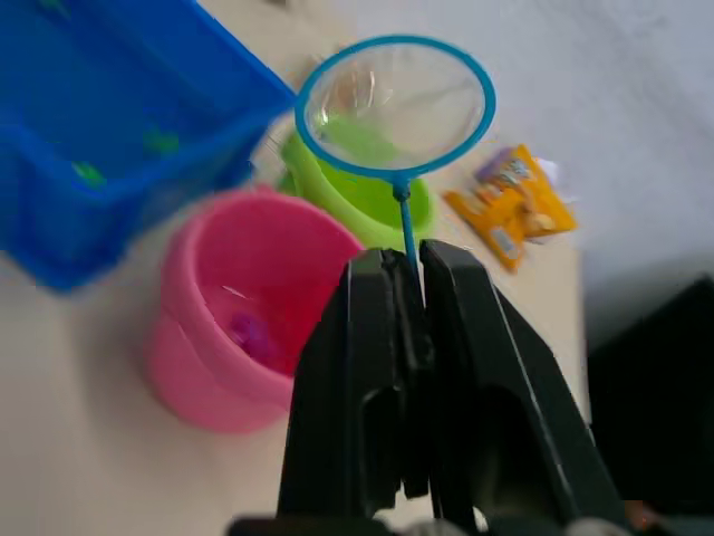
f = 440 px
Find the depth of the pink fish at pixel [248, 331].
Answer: 25 cm.
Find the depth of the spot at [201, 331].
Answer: 17 cm.
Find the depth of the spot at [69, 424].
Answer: 21 cm.
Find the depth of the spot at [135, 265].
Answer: 27 cm.
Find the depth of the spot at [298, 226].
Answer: 24 cm.
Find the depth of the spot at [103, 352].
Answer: 23 cm.
